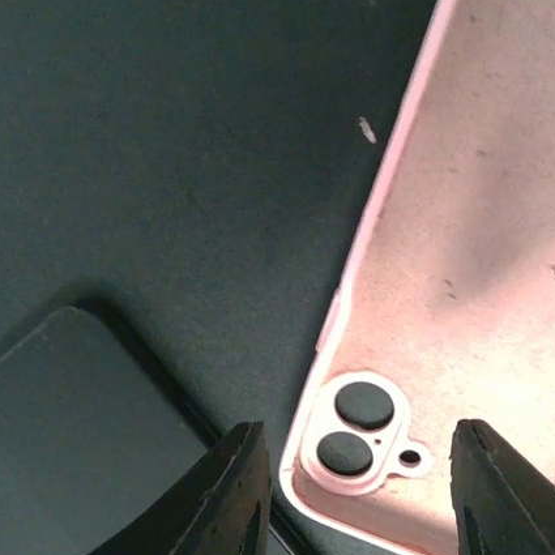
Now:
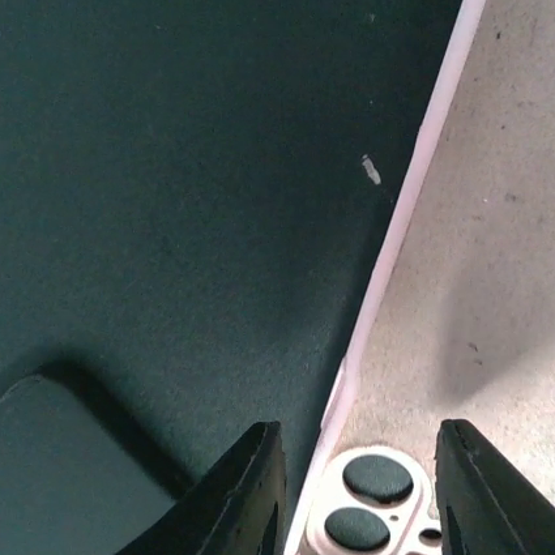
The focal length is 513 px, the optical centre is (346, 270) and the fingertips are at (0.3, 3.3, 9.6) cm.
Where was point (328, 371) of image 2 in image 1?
[324, 305]
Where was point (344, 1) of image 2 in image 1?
out of view
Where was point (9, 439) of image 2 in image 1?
[44, 364]
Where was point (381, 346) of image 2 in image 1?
[370, 281]
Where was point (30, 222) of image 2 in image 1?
[73, 173]
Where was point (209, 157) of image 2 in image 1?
[231, 118]
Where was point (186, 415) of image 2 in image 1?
[198, 348]
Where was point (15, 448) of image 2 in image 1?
[48, 373]
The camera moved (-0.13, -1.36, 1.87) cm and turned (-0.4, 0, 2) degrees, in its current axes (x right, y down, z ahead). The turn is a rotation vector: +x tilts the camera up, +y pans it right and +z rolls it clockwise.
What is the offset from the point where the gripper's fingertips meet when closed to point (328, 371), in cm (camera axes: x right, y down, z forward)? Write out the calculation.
Same point in image 1: (324, 305)
Lens distortion: small
Corrected for the turn = (324, 305) rotated by (0.4, 0, -2) degrees = (325, 302)
Shift in y = 302 - 371 = -69 px
Pixels from centre = 302 - 270 = 32 px
Depth = (focal length * move down - pixels from centre * move ahead) / shift = (513 * (-1.36) - 32 * 1.87) / (-69) = (-697.68 - 59.84) / (-69) = -757.52 / (-69) = 11.0 cm
Right of the camera = (x - centre x) * depth / focal length = (328 - 346) * 11.0 / 513 = -0.4 cm
Down from the camera = (y - centre y) * depth / focal length = (371 - 270) * 11.0 / 513 = 2.2 cm
Offset = (right, down, depth) - fingertips = (-0.4, 2.2, 11.0) - (0.3, 3.3, 9.6) = (-0.7, -1.1, 1.4) cm
Would closing now pinch that exact spot? no
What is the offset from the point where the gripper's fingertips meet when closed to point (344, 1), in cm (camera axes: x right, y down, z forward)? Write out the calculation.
Same point in image 1: out of view, so can't triangulate
Depth ≈ 8.8 cm
Right of the camera = (x - centre x) * depth / focal length = (344 - 346) * 8.8 / 513 = 0.0 cm
Down from the camera = (y - centre y) * depth / focal length = (1 - 270) * 8.8 / 513 = -4.6 cm
Offset = (right, down, depth) - fingertips = (0.0, -4.6, 8.8) - (0.3, 3.3, 9.6) = (-0.3, -7.9, -0.8) cm
Would closing now pinch that exact spot? no
